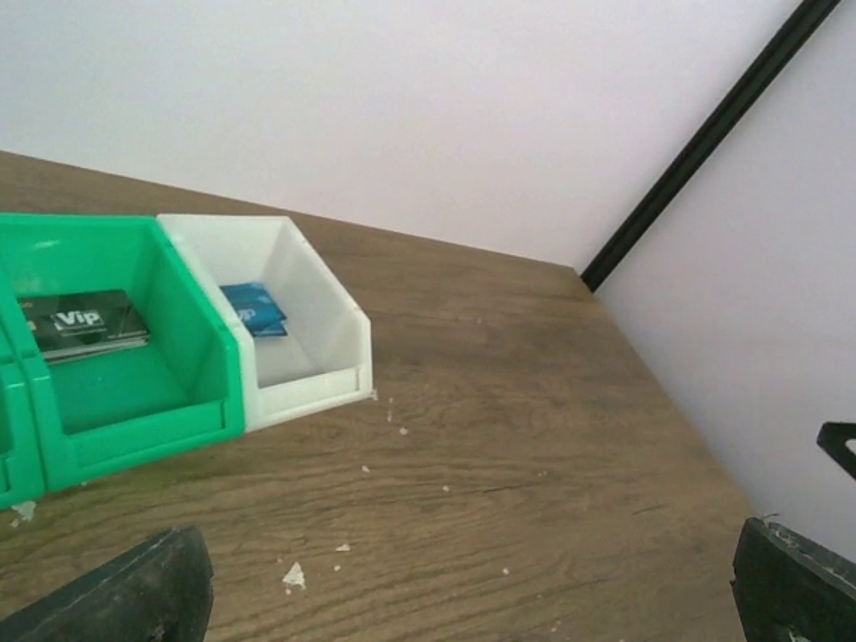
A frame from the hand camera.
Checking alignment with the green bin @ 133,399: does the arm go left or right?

Left

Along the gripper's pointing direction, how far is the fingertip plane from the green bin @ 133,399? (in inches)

11.2in

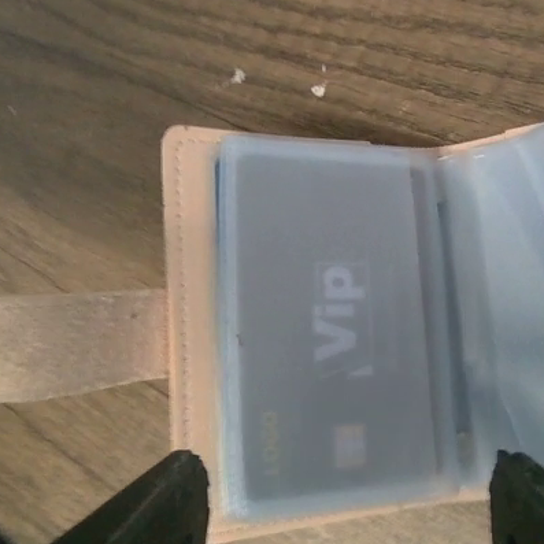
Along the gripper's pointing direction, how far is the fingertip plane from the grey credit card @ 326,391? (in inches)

1.5in

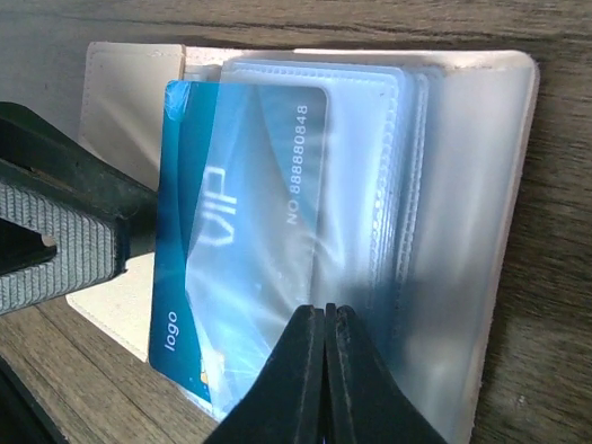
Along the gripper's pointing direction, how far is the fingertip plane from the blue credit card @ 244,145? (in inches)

1.1in

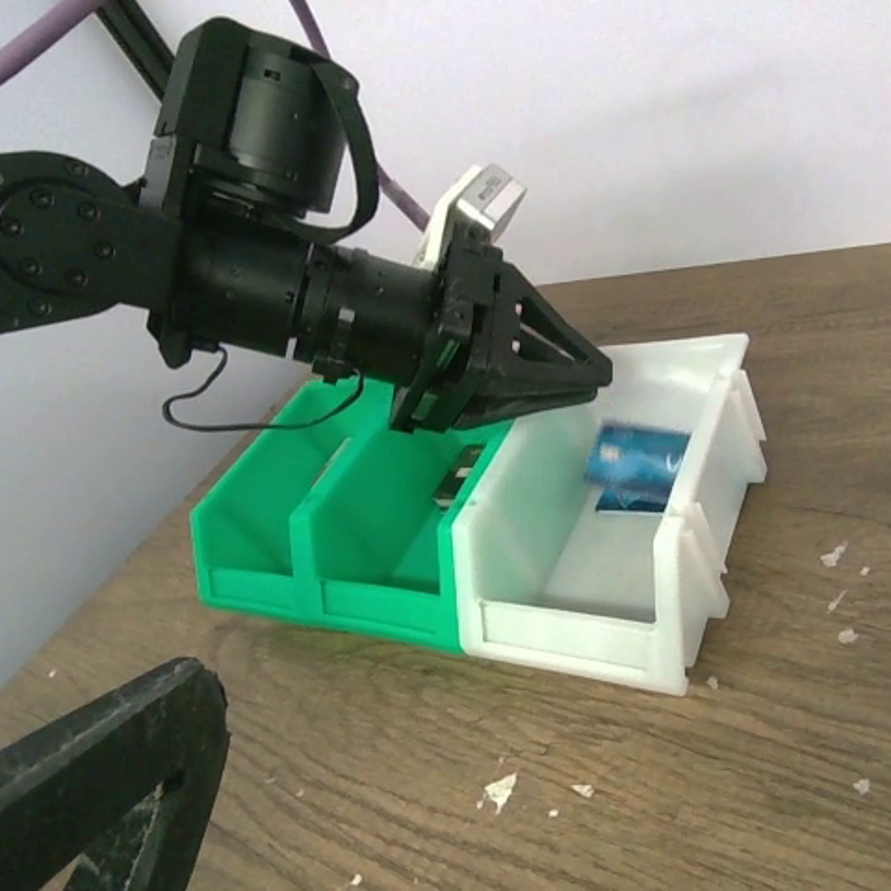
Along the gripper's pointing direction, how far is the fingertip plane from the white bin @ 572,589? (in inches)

10.3in

